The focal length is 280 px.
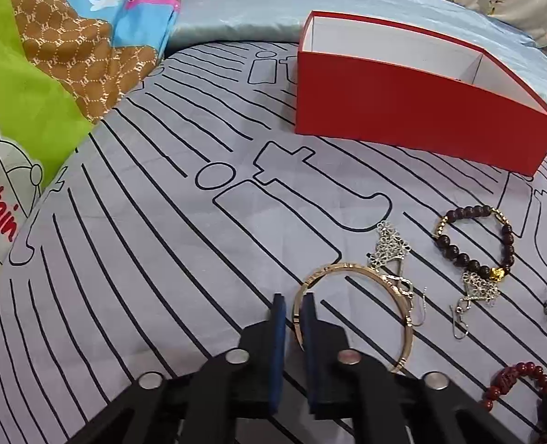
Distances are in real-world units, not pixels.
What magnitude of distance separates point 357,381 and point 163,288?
10.2cm

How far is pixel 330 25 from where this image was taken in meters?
0.270

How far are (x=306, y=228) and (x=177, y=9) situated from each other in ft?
1.655

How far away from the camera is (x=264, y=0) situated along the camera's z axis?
0.437 m

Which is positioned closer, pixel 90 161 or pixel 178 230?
pixel 178 230

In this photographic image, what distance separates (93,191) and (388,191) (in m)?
0.201

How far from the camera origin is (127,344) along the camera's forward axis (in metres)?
0.114

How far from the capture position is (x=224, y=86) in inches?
10.13

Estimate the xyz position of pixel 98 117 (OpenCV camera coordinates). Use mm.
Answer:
(-228, -135, 299)

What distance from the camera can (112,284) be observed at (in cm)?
13.2

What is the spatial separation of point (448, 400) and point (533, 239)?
0.172 meters

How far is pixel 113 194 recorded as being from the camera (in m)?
0.171

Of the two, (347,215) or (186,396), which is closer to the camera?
(186,396)

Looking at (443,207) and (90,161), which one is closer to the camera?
(443,207)

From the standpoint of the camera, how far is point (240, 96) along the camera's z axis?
0.796ft

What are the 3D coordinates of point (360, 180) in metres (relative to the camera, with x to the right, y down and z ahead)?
(0.055, -0.027, 0.173)

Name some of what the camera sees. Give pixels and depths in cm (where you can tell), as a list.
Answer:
- striped bedsheet (155,252): 14.4 cm
- gold bangle (385,284)

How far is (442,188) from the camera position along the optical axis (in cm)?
16.8
